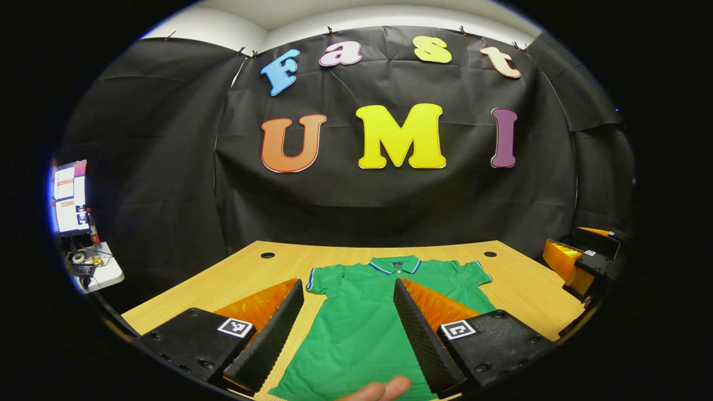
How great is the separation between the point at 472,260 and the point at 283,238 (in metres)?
0.776

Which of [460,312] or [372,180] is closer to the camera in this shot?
[460,312]

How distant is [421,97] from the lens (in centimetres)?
55.1

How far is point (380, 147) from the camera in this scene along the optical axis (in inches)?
25.34

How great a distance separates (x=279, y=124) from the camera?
681 millimetres

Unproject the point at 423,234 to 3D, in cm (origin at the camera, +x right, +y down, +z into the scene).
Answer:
(27.5, 14.2, 67.8)

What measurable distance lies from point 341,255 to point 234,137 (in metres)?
0.781

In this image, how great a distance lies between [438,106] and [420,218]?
0.512m

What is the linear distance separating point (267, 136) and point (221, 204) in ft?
1.391

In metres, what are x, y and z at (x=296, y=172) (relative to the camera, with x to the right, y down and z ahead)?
(-0.244, -0.143, 0.688)

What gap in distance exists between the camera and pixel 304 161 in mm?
686

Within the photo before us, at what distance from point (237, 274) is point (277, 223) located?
0.357m

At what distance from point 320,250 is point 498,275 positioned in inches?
24.47

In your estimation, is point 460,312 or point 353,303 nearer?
point 460,312

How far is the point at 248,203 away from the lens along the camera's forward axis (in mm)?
739

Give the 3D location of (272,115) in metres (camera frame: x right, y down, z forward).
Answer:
(-0.390, -0.467, 0.679)

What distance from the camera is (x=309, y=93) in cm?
66.5

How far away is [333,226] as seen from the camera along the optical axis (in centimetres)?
71.8

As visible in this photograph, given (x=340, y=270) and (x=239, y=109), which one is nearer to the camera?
(x=340, y=270)

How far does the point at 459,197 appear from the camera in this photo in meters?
0.616

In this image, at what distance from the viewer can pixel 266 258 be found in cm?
55.5

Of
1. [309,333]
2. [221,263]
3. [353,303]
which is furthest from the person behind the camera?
[221,263]

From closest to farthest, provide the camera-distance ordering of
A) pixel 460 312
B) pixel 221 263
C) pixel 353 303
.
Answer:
1. pixel 460 312
2. pixel 353 303
3. pixel 221 263
